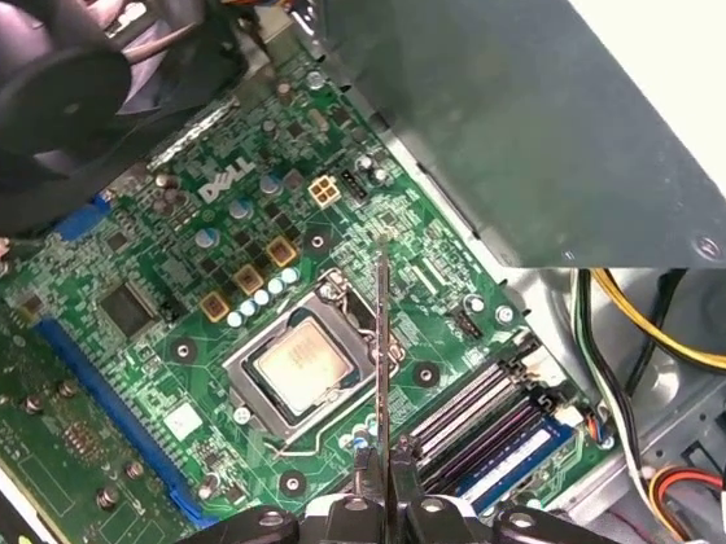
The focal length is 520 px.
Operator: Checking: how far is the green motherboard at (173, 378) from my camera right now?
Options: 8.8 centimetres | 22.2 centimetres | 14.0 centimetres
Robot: 22.2 centimetres
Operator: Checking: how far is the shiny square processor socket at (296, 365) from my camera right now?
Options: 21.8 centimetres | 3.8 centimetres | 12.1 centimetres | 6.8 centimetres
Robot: 21.8 centimetres
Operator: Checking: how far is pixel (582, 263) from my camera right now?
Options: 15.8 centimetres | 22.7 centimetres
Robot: 15.8 centimetres
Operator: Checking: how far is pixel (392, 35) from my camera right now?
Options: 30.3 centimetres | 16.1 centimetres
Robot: 16.1 centimetres
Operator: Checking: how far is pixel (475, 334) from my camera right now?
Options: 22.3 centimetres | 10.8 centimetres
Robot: 22.3 centimetres
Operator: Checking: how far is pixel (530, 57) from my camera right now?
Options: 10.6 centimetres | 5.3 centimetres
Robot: 10.6 centimetres
